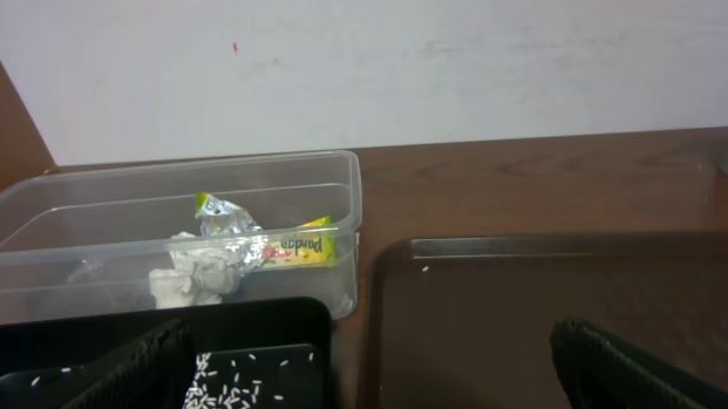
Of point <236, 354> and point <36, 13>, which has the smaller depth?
Between point <36, 13> and point <236, 354>, the nearer to the camera turns out to be point <236, 354>.

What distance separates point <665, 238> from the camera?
The z-distance from the camera to point <665, 238> is 35.5 cm.

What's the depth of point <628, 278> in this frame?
The range from the camera to point <628, 278> is 32.7 cm.

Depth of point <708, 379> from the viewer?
From the viewpoint of this photo, point <708, 379> is 24.5 cm away.

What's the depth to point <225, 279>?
The camera sees point <225, 279> at a depth of 28.7 cm.

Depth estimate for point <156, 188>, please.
In this image, the depth of point <156, 188> is roughly 37.4 cm.

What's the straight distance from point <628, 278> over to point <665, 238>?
The real-world distance between point <628, 278> and point <665, 238> is approximately 7.0 cm.

